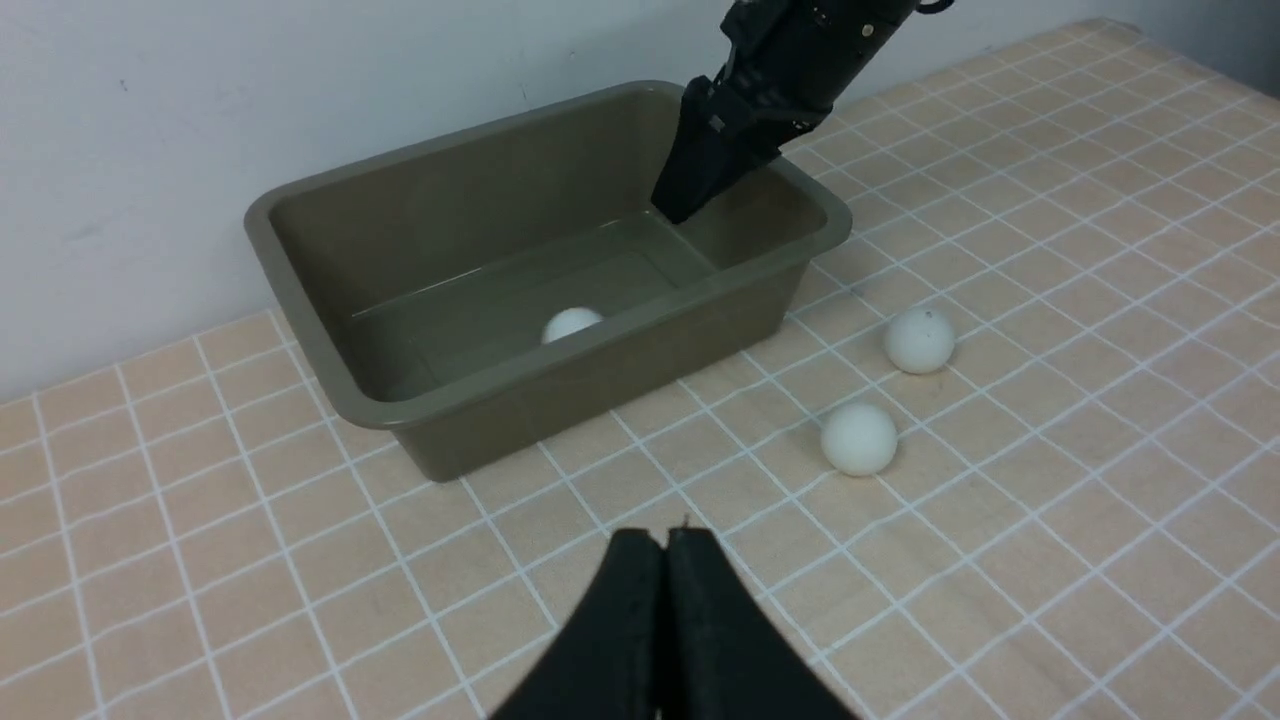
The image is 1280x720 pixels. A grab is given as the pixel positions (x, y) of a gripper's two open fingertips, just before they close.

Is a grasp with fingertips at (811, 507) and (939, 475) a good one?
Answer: No

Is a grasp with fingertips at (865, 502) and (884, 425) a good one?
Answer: Yes

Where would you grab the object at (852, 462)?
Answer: [[801, 443], [910, 468]]

